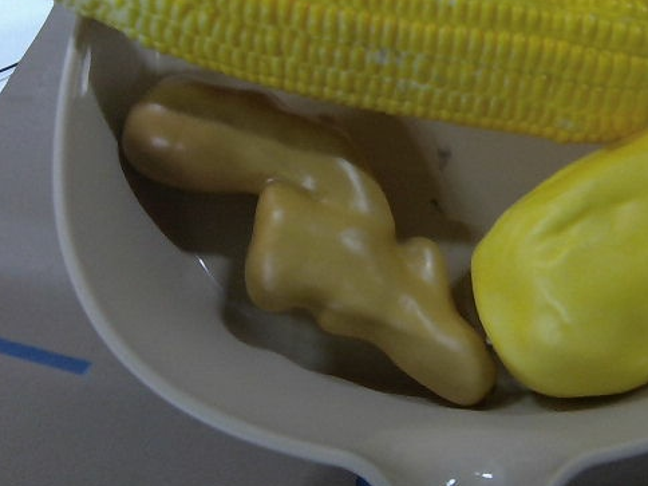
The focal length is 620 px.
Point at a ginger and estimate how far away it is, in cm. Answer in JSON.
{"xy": [327, 255], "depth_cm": 17.9}
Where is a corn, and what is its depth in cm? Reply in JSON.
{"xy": [371, 23], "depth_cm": 17.0}
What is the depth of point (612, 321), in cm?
16.1
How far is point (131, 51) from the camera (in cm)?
19.6
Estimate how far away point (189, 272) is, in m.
0.205
